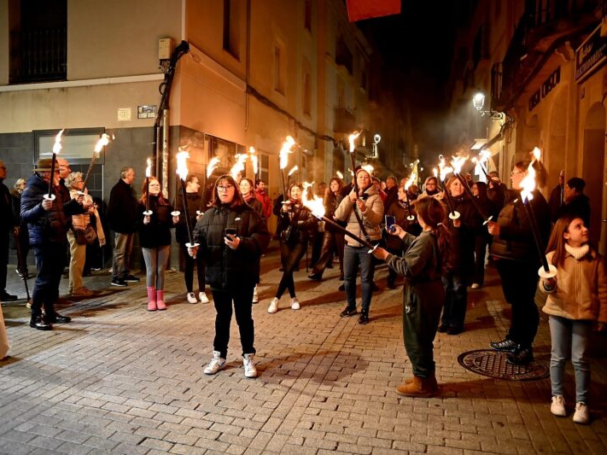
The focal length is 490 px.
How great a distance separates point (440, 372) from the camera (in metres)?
5.21

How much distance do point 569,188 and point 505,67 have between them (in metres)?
8.49

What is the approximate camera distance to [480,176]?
52.8ft

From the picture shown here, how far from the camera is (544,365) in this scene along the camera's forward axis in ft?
17.8

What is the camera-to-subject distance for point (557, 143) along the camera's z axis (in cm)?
1165

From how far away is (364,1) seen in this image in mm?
8429

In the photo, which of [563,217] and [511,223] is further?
[511,223]

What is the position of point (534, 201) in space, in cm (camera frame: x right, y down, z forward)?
(260, -29, 552)

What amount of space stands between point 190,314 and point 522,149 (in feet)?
38.6

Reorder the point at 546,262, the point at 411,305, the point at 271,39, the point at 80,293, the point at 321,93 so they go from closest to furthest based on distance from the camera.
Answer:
1. the point at 546,262
2. the point at 411,305
3. the point at 80,293
4. the point at 271,39
5. the point at 321,93

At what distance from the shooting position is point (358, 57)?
1300 inches

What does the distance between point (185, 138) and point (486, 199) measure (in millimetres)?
6661

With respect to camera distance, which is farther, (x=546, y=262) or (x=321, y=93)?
(x=321, y=93)

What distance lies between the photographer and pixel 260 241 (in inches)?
202

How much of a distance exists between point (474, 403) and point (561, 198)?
19.6ft

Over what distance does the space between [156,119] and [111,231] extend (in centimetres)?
284

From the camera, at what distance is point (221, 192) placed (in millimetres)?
5063

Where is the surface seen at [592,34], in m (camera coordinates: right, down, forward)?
(4.76, -3.17, 8.06)

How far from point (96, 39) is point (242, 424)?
34.5 feet

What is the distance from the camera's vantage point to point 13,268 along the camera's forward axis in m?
11.5

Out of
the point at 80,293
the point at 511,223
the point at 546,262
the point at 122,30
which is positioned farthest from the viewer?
the point at 122,30

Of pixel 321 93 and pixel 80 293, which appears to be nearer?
pixel 80 293

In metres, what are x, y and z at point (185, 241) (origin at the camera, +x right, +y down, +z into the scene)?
(-2.09, 0.24, 8.60)
